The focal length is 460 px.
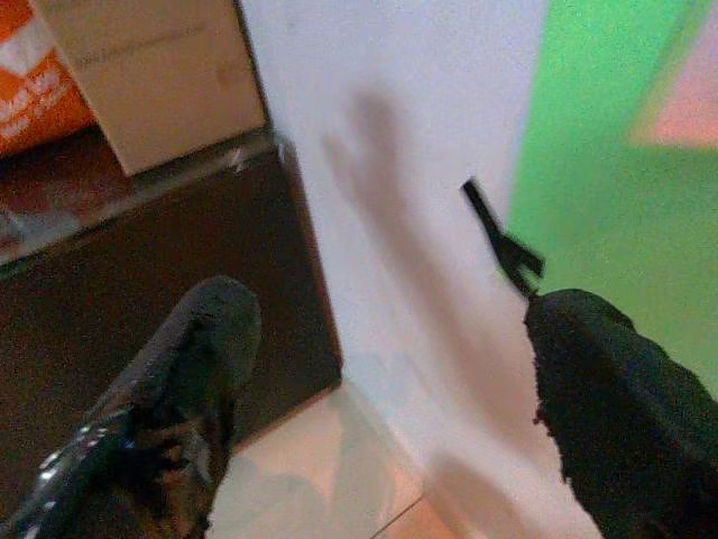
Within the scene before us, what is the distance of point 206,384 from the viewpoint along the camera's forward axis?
6.9 centimetres

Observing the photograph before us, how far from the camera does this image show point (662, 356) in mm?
71

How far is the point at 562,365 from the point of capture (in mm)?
86

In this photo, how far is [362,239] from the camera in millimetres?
533

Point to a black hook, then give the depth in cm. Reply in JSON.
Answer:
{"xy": [499, 241], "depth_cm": 29.4}

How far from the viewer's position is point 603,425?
72 mm

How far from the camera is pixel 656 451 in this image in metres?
0.061

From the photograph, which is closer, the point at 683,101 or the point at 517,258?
the point at 683,101

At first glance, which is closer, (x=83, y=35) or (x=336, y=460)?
(x=83, y=35)

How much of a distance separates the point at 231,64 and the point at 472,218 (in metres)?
0.360

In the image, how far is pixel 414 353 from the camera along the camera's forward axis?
575 millimetres

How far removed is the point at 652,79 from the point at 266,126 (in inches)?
18.89

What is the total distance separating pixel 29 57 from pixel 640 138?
24.93 inches

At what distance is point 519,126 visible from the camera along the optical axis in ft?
0.765

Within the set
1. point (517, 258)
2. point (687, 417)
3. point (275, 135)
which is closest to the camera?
point (687, 417)

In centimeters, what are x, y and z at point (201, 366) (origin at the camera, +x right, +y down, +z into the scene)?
(-2.4, 1.6, 6.9)

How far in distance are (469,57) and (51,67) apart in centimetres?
54.1

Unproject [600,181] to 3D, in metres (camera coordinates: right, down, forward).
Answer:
(0.109, -0.038, 0.204)
